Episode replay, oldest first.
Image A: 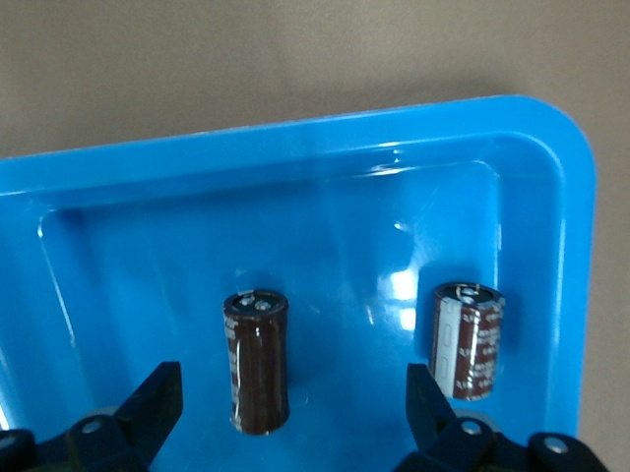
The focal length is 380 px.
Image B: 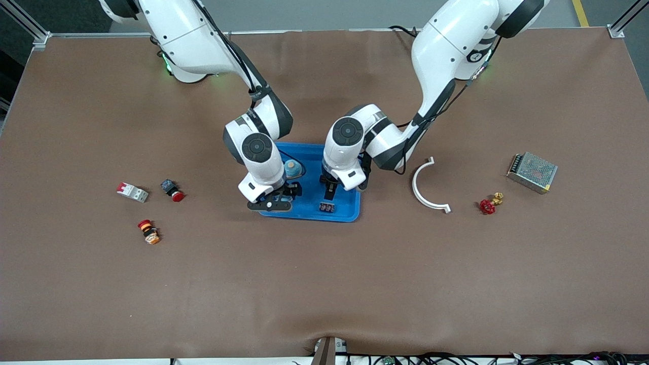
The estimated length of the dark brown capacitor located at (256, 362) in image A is 6 centimetres.
